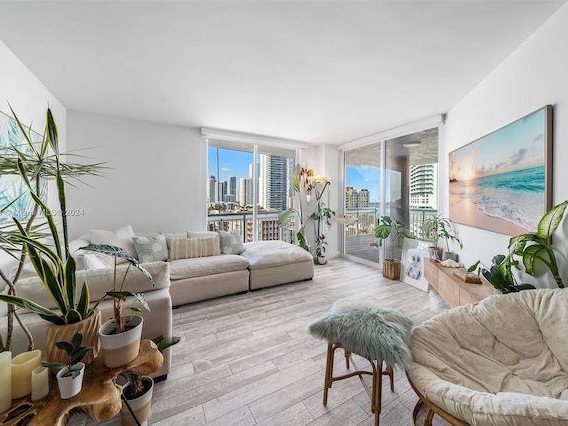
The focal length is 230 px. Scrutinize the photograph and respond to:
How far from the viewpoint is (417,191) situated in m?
3.67

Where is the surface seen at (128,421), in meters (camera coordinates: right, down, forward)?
(-0.85, 1.13, 1.19)

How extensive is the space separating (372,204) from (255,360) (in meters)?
3.60

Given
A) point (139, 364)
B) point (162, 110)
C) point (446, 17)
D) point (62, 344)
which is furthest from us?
point (162, 110)

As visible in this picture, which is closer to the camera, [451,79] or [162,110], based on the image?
[451,79]

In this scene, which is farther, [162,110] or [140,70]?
[162,110]

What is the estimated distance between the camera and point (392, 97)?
2.74 m

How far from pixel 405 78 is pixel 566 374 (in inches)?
96.6

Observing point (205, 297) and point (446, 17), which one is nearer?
point (446, 17)

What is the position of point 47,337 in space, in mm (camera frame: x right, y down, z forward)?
(-993, 523, 910)

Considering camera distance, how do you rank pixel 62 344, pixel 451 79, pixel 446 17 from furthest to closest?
pixel 451 79 → pixel 446 17 → pixel 62 344

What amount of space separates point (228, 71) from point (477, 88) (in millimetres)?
2596

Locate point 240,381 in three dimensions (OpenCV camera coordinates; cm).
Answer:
(-31, 121, 160)

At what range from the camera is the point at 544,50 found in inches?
66.3

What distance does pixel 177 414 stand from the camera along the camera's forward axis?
4.40 ft

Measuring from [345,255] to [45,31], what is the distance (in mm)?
5209

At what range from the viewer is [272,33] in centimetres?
167

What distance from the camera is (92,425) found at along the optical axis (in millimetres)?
1249

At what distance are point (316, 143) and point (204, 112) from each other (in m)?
2.61

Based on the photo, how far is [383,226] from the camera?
382 cm

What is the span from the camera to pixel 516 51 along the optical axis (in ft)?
6.29

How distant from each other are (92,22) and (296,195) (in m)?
3.87

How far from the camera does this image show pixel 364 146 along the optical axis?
15.1 feet
